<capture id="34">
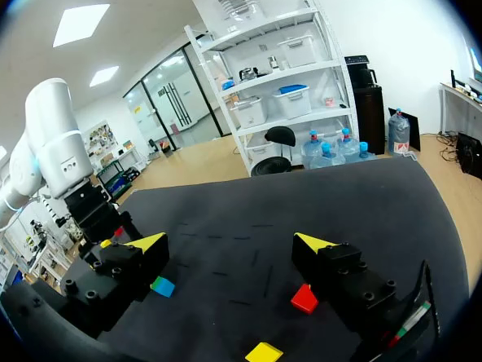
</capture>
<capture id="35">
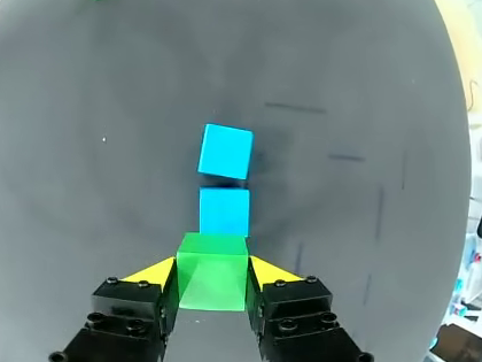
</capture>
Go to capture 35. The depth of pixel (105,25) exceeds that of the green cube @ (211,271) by 6 centimetres.
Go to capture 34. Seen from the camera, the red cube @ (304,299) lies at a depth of 17 centimetres.
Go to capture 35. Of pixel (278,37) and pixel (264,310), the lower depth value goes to pixel (264,310).
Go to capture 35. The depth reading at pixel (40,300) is 15 centimetres.
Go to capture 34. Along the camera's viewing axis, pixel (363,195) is 29 centimetres out.
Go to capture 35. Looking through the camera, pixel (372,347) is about 21 centimetres away.
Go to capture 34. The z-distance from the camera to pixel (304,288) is 18 centimetres.
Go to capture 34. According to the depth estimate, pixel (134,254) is 7 centimetres from the camera.
